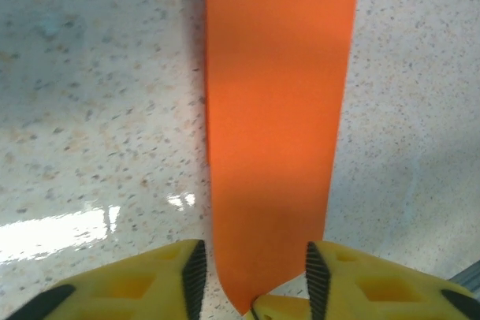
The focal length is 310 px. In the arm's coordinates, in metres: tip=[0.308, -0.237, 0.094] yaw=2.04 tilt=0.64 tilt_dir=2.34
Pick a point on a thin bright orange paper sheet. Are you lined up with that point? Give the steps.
Thin bright orange paper sheet: pixel (279, 35)
Spot straight below the gripper: (163, 168)
Error right in the image: about 0.063 m
Error up in the image: about 0.065 m
Image right, in the arm's axes = (cos(yaw), sin(yaw)) = (cos(2.04), sin(2.04)) = (-0.452, 0.892)
Image up, in the arm's axes = (-sin(yaw), cos(yaw)) = (-0.892, -0.452)
Move = error right * image right + error up * image up = 0.063 * (-0.452, 0.892) + 0.065 * (-0.892, -0.452) = (-0.086, 0.027) m
Goal = tip + move = (0.308, -0.237) + (-0.086, 0.027) = (0.222, -0.210) m
Length of the move = sqrt((-0.086)^2 + 0.027^2) = 0.090 m
Lined up (within 0.02 m)? 0.090 >= 0.02, so no
